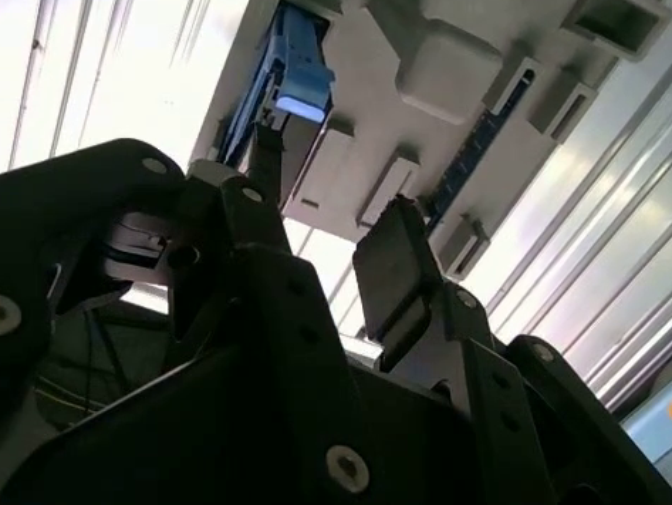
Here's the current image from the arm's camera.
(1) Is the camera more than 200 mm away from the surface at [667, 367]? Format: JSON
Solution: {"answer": true}
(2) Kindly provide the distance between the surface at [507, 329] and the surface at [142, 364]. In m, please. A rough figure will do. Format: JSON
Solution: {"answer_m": 1.25}
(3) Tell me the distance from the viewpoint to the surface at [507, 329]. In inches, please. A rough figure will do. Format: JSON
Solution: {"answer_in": 18}
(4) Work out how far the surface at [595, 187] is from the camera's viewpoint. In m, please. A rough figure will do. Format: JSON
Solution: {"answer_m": 0.40}
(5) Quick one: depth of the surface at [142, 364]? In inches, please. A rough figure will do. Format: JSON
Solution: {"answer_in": 59}
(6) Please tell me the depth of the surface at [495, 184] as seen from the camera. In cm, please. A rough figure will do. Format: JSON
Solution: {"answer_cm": 38}
